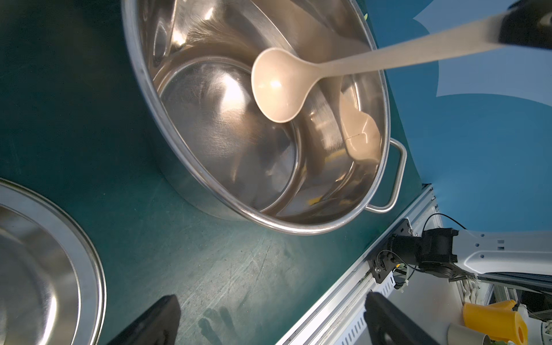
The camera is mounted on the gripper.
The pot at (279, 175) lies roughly 9.9 inches from the fingertips.
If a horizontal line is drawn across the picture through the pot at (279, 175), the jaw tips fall below it.
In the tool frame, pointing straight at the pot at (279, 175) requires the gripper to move down.
